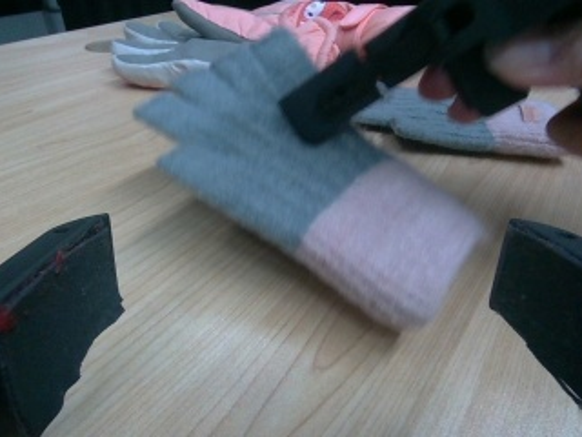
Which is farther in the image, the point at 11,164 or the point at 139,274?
the point at 11,164

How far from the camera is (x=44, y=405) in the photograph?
0.062 meters

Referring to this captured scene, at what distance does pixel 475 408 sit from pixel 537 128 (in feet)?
0.703

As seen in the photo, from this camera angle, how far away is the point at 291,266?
0.585 feet

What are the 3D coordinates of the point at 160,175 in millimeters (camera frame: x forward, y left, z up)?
(229, 77, 25)

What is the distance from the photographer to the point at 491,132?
0.886 ft

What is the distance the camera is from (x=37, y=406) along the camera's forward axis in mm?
60

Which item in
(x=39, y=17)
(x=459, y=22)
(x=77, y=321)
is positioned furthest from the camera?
(x=39, y=17)

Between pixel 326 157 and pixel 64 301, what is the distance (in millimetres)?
127

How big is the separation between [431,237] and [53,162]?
0.712 ft

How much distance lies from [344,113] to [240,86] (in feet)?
0.176

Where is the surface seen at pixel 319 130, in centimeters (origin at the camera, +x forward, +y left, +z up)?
(16.8, -1.2, 3.7)

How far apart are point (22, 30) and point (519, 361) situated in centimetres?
172.8

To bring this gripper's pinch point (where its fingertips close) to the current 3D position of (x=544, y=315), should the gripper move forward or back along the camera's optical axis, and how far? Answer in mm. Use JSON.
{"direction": "back", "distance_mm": 36}

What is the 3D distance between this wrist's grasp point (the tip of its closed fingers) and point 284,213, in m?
0.045

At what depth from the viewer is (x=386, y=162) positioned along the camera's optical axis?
181mm

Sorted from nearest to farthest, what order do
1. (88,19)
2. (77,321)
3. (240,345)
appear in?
(77,321)
(240,345)
(88,19)

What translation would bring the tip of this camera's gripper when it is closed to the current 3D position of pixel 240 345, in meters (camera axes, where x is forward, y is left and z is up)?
(0.031, 0.021, -0.039)

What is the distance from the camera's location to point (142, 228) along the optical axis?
0.628 ft

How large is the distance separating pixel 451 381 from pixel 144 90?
310mm

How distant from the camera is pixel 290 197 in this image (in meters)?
0.162

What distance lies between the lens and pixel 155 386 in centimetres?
13.0

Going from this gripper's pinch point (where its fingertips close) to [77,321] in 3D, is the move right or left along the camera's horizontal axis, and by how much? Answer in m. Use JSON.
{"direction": "left", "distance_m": 0.041}

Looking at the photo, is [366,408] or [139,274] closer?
[366,408]

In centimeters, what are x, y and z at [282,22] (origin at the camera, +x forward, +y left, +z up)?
(37.5, 0.8, 18.6)

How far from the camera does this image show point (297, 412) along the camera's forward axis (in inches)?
5.01

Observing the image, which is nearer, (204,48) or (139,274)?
(139,274)
